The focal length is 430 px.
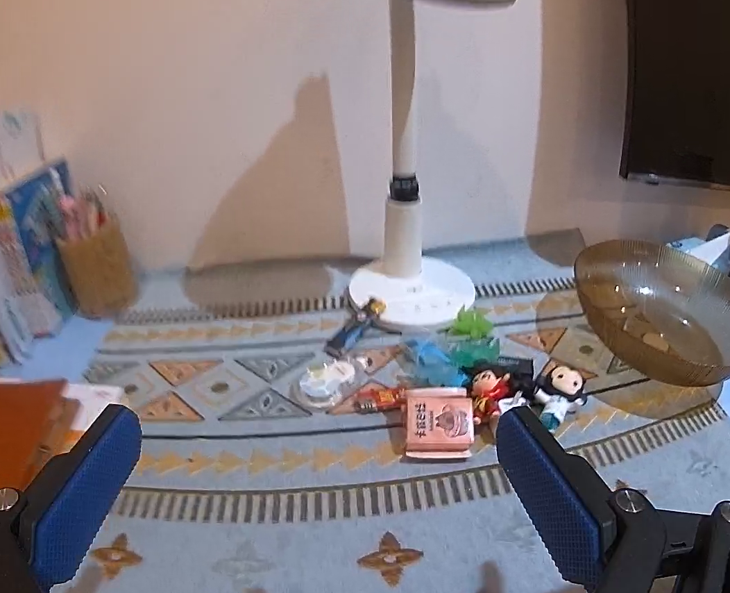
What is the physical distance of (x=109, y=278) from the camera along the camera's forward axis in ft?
1.588

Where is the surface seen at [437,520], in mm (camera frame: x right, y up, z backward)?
(57, -164, -280)

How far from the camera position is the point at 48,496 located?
0.060 metres

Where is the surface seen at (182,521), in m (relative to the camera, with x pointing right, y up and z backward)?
(-0.132, -0.172, -0.268)

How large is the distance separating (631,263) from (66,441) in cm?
68.5

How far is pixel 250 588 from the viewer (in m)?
0.229

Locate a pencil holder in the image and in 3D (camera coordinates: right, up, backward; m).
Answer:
(98,266), at (-0.337, 0.036, -0.466)

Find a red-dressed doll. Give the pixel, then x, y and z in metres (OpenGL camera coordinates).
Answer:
(488, 389), at (0.109, -0.081, -0.355)

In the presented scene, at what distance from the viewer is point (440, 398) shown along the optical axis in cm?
34.6

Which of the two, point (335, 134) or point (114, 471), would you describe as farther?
point (335, 134)

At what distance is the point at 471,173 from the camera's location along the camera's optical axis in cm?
56.2

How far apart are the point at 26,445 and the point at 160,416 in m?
0.135

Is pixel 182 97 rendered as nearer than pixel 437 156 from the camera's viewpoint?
Yes

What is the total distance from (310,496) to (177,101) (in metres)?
0.478

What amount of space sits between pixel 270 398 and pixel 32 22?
597 mm

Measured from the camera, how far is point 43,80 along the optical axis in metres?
0.408

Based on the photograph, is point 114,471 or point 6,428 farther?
point 6,428

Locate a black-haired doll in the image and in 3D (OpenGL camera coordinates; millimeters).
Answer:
(561, 388), at (182, -84, -356)

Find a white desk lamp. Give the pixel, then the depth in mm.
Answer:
(409, 184), 489 mm

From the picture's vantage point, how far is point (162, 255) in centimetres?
57.2

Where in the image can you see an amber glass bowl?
(667, 319)

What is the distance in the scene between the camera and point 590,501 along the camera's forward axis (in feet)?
0.226

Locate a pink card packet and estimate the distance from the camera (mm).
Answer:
(436, 421), 334 mm
